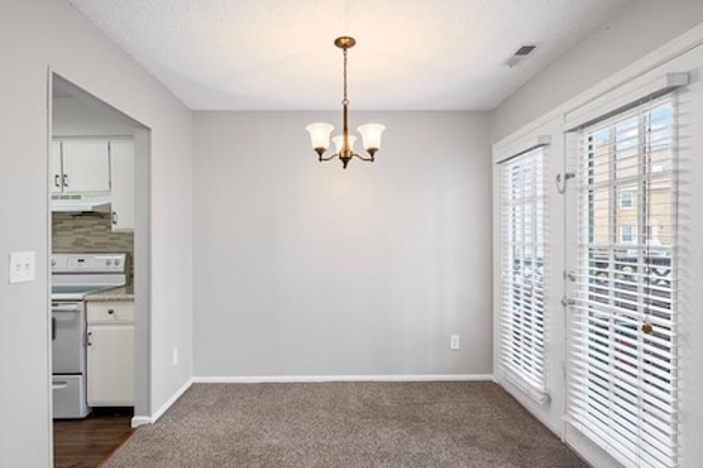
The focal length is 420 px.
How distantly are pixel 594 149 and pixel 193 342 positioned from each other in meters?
3.45

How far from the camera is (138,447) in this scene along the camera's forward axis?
104 inches

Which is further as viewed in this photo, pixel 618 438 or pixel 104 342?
pixel 104 342

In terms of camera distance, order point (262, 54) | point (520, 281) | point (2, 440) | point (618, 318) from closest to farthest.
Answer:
point (2, 440) → point (618, 318) → point (262, 54) → point (520, 281)

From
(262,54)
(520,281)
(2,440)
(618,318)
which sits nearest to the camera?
(2,440)

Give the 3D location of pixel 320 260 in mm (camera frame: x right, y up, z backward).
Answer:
(-289, -242, -3893)

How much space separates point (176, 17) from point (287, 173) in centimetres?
181

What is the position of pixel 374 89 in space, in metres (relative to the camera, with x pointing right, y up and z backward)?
(0.18, 1.13, -3.31)

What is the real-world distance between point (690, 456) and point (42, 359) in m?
2.82

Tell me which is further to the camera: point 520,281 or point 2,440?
point 520,281

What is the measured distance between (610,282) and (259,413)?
98.4 inches

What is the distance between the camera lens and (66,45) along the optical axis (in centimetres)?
204

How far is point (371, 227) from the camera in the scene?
391cm

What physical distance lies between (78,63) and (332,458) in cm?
261

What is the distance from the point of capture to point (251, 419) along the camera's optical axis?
307 cm

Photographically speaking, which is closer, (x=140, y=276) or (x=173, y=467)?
(x=173, y=467)

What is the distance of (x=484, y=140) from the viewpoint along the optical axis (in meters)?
4.00

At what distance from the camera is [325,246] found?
3.89 meters

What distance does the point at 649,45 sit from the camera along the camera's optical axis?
2020 mm

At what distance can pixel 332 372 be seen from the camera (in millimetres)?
3899

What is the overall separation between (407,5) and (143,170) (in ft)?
6.93

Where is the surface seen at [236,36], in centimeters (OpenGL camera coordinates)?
(-66, 113, -241)

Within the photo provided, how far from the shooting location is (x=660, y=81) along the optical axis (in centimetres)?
187
